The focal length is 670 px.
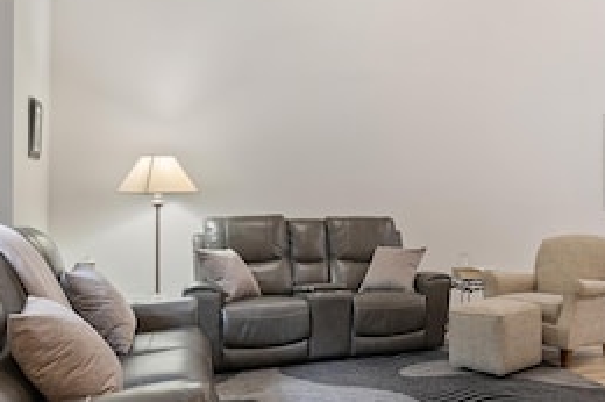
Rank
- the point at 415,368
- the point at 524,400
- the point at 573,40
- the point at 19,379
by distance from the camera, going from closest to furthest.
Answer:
the point at 19,379
the point at 524,400
the point at 415,368
the point at 573,40

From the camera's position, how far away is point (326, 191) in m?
6.15

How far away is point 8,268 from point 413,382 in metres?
2.40

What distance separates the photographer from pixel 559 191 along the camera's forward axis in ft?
21.6

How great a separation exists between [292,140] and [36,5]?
6.86 ft

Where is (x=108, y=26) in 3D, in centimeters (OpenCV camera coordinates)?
(-145, -139, 587)

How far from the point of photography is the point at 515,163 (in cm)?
650

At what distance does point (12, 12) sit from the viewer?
177 inches

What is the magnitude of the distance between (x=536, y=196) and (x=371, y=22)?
2.39 meters

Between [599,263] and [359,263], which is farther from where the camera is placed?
[359,263]

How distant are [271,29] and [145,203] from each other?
1816 mm

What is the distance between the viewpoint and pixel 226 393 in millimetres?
4286

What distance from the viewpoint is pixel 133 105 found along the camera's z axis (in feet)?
19.4

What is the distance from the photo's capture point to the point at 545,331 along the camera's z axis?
4535 mm

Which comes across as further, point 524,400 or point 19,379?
point 524,400

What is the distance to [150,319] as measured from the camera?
4.08 m

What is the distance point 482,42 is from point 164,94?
299cm

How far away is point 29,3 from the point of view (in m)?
4.91

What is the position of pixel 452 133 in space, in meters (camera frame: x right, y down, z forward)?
(1.48, -0.66, 6.37)

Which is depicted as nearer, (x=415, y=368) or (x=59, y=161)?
(x=415, y=368)

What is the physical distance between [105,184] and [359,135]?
2.11 meters

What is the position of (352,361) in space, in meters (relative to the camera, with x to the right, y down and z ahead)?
(0.39, 1.16, 4.90)

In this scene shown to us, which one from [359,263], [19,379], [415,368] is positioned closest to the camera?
[19,379]
